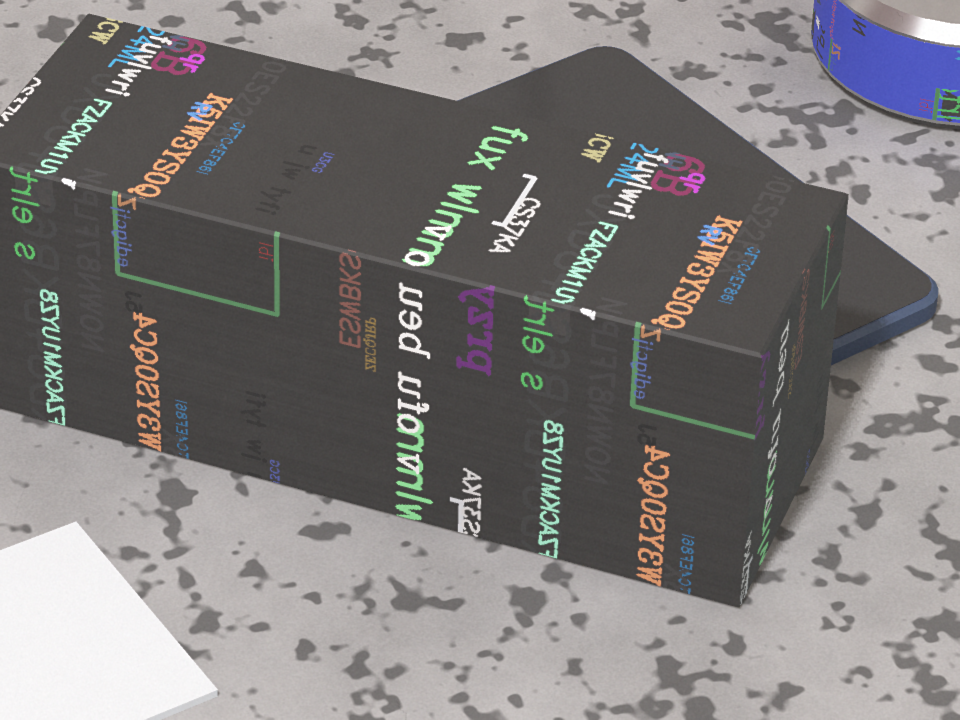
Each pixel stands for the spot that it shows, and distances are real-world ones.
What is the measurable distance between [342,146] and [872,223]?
0.18m

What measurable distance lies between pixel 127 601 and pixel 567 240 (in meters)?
0.14

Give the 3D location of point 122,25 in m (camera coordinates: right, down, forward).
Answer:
(-0.091, -0.085, 0.960)

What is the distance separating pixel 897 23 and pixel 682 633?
0.23 metres

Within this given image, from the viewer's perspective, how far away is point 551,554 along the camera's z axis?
0.92 m

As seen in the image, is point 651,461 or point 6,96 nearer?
point 651,461

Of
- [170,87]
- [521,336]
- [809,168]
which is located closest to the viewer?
[521,336]

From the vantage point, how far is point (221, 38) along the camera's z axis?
1.10 m

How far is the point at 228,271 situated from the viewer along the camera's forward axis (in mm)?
904

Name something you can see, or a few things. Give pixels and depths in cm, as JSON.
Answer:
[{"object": "box", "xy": [417, 303], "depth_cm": 88.8}]

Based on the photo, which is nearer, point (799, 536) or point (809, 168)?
point (799, 536)

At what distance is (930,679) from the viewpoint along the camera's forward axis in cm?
89.0

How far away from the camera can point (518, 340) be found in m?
0.88

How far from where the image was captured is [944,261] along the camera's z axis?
1021 mm

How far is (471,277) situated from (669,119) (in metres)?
0.19

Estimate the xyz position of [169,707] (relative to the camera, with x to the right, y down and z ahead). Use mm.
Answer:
(-72, 81, 873)

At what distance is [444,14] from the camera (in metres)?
1.11

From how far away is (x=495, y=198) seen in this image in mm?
905
